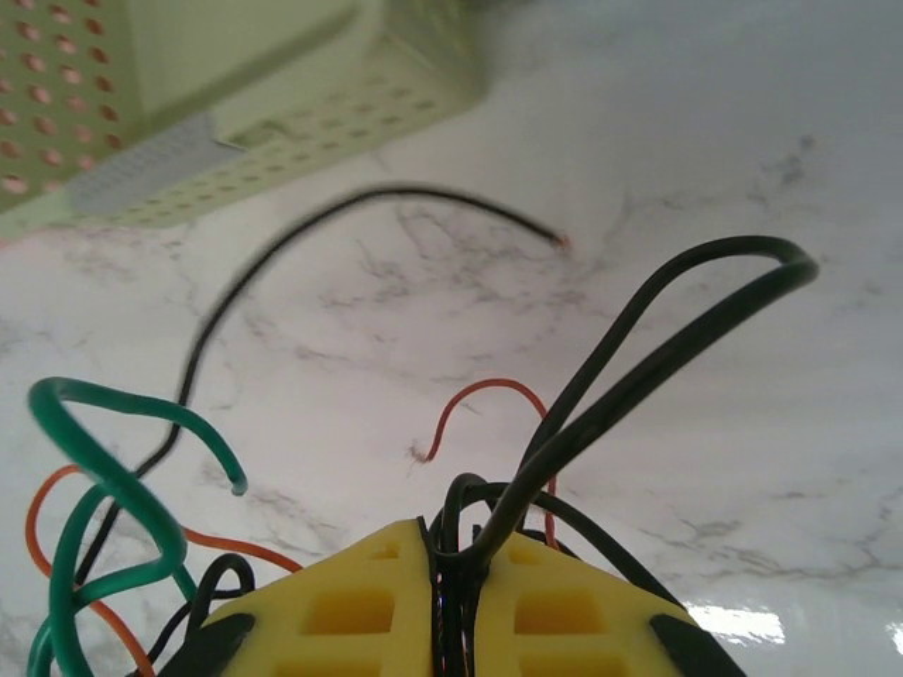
**side-to-side offset of the green basket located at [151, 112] from fingertips
In centimetres, please. Answer in a sentence.**
The arm's lateral step to align the jaws with the green basket is 16.3 cm to the left.

**Which direction along the image's vertical axis must the gripper shift to point at the green basket? Answer in a sentence.**
For the fingers to point right at the green basket, the wrist-cam view says move up.

**Distance from the jaw tips to the green basket along the approach axis? In centimetres, please. Answer in a sentence.**
In the pointing direction, the distance still to close between the jaws and the green basket is 24.9 cm.

